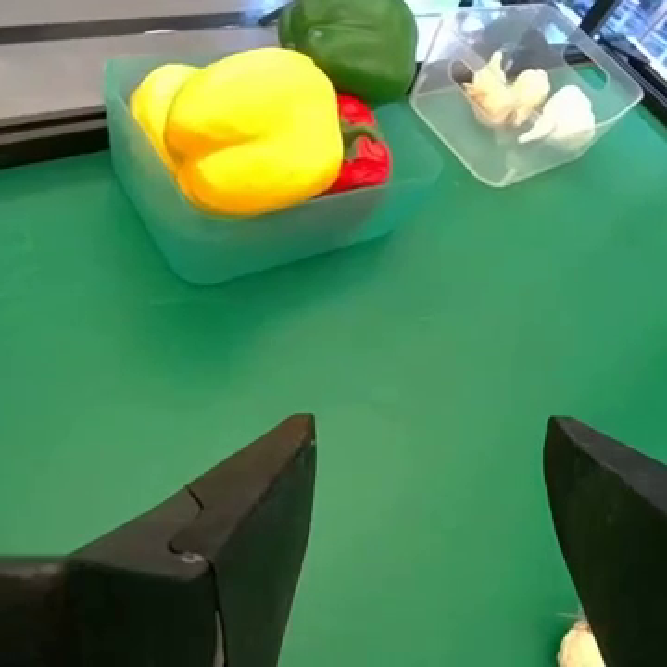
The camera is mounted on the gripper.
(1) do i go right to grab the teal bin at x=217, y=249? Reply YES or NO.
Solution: NO.
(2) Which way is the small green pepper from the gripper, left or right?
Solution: Left.
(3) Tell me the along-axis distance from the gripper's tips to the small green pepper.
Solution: 29.8 cm.
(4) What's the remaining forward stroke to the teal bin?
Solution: 22.2 cm.
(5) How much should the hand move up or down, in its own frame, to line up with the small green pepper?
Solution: 10.5 cm up.
